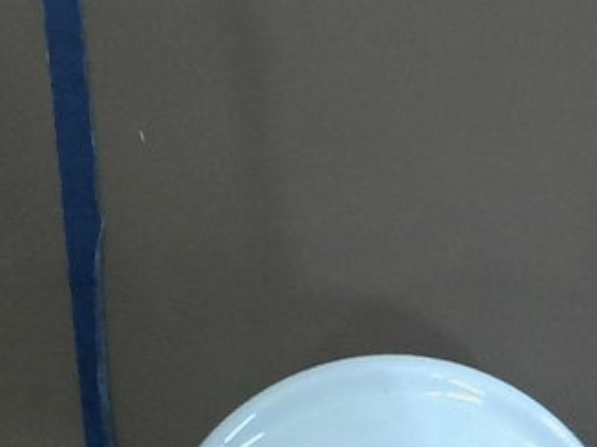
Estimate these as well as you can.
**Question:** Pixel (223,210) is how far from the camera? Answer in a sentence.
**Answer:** The range from the camera to pixel (223,210) is 21.2 cm.

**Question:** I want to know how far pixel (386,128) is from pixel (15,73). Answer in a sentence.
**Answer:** Taking depth into account, pixel (386,128) and pixel (15,73) are 9.3 cm apart.

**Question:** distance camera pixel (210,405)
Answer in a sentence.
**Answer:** Pixel (210,405) has a depth from the camera of 21.4 cm.

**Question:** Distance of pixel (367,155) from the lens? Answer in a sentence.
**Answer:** The estimated depth of pixel (367,155) from the camera is 20.9 cm.

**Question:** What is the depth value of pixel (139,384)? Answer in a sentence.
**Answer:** The range from the camera to pixel (139,384) is 21.5 cm.

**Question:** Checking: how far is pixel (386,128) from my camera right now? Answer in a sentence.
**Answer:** Looking through the camera, pixel (386,128) is about 20.8 cm away.

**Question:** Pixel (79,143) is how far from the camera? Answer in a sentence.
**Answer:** The range from the camera to pixel (79,143) is 21.4 cm.

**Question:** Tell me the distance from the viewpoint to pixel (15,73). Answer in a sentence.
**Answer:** The estimated depth of pixel (15,73) from the camera is 21.5 cm.

